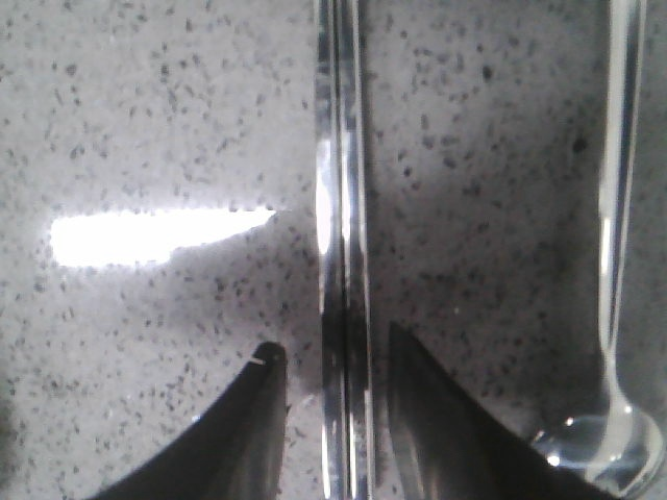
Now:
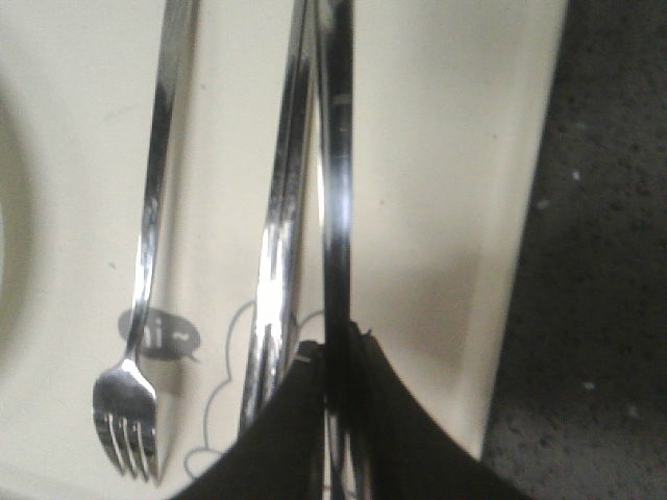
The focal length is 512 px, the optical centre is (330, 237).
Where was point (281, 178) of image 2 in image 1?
out of view
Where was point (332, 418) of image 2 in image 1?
on the gripper
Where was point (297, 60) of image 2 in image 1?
out of view
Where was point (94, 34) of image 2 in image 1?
out of view
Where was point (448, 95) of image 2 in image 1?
out of view
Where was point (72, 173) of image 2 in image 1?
out of view
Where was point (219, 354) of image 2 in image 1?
out of view
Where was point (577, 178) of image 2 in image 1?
out of view
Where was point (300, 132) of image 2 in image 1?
out of view
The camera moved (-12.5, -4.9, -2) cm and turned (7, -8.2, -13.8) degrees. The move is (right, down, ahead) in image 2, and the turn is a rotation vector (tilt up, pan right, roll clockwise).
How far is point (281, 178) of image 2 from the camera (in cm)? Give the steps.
Same point in image 1: out of view, so can't triangulate
Depth by eye: about 16.9 cm
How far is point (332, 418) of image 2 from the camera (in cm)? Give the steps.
Same point in image 1: it moves with the camera, so can't triangulate
Depth by eye: about 11.7 cm
